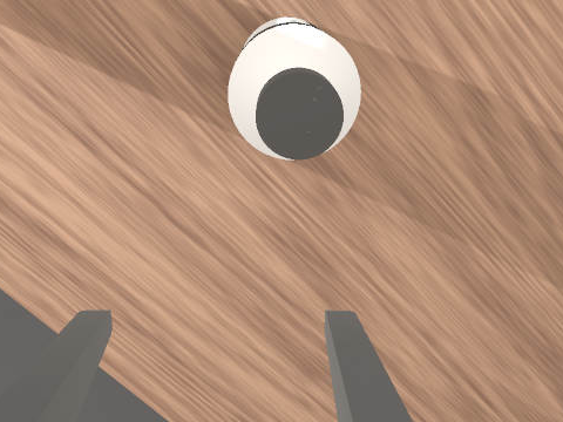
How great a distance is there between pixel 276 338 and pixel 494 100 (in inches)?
8.19

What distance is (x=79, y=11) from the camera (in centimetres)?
31.2

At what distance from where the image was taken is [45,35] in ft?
1.036

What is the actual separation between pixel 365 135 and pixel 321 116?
15.4 cm

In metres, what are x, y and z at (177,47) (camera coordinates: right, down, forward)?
(-0.059, -0.093, 0.320)

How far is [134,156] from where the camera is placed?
34.2cm

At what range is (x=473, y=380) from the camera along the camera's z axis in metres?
0.406

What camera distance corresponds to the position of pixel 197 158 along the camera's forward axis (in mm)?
343

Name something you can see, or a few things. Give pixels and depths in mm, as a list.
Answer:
- bottle (293,95): 189 mm

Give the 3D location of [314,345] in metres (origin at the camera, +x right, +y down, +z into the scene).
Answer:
(0.023, 0.094, 0.393)

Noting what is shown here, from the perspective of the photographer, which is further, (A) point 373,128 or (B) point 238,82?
(A) point 373,128

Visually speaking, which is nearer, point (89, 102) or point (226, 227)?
point (89, 102)

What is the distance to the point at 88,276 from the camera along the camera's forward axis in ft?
1.216

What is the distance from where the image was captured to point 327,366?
400mm

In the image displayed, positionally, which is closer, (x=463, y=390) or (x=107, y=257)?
(x=107, y=257)

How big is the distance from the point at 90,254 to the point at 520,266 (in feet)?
0.924

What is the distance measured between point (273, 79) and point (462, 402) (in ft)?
1.044

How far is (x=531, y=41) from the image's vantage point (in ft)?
1.060
